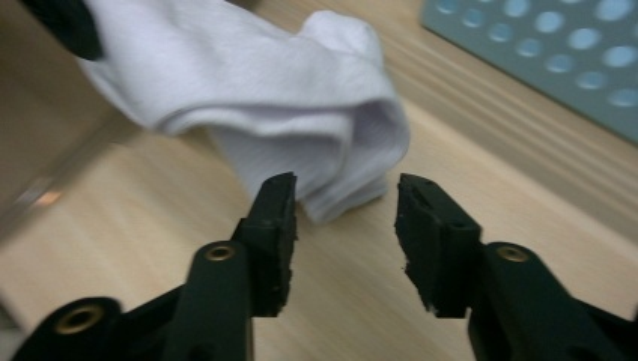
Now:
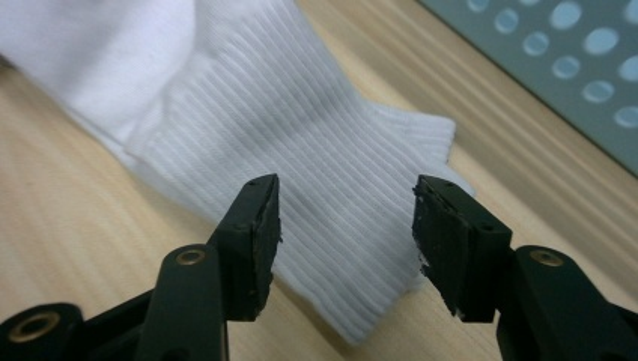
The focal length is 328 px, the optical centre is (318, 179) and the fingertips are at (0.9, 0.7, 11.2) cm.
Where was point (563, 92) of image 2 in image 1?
[561, 84]
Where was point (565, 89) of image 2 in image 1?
[561, 81]
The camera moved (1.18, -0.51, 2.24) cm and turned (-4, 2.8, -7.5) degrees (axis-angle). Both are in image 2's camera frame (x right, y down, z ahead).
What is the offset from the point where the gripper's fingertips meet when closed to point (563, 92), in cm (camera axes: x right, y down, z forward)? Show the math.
Match in image 1: (561, 84)
Lens distortion: small
With the camera's turn undone = (561, 84) rotated by (4, -2.8, 7.5) degrees = (553, 94)
Disparity in x = 553 - 563 = -10 px
Pixels from centre = 553 - 318 = 235 px
Depth = (focal length * move right - pixels from centre * move ahead) / disparity = (328 * 1.18 - 235 * 2.24) / (-10) = (387.04 - 526.4) / (-10) = -139.36 / (-10) = 13.9 cm
Right of the camera = (x - centre x) * depth / focal length = (563 - 318) * 13.9 / 328 = 10.4 cm
Down from the camera = (y - centre y) * depth / focal length = (92 - 179) * 13.9 / 328 = -3.7 cm
Offset = (right, down, depth) - fingertips = (10.4, -3.7, 13.9) - (0.9, 0.7, 11.2) = (9.5, -4.4, 2.7) cm
Would the fingertips close on that exact spot? no
